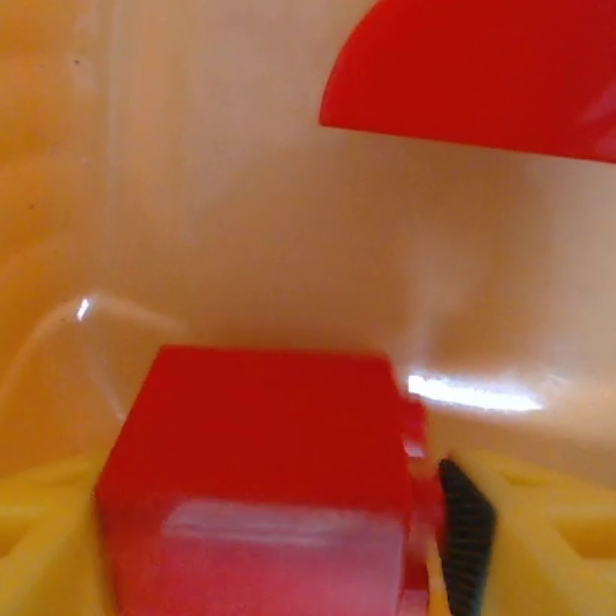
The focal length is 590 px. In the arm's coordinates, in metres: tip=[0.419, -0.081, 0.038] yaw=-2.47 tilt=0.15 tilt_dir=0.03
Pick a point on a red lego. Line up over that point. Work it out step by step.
Red lego: at (256, 492)
Where the gripper would land: (288, 475)
Gap right in the image ≈ -0.001 m
Gap up in the image ≈ 0.015 m (as if seen from straight overhead; perspective puts the point's pixel below the landing spot)
Image right, in the arm's axes = (cos(yaw), sin(yaw)) = (cos(-2.47), sin(-2.47)) = (-0.783, -0.622)
Image up, in the arm's axes = (-sin(yaw), cos(yaw)) = (0.622, -0.783)
Move = gap right × image right + gap up × image up = -0.001 × (-0.783, -0.622) + 0.015 × (0.622, -0.783) = (0.010, -0.011) m
Target = tip + move = (0.419, -0.081) + (0.010, -0.011) = (0.429, -0.092) m
Distance to move = √(0.010² + (-0.011)²) = 0.015 m
Lined up already (within 0.02 m)? 0.015 < 0.02, so yes
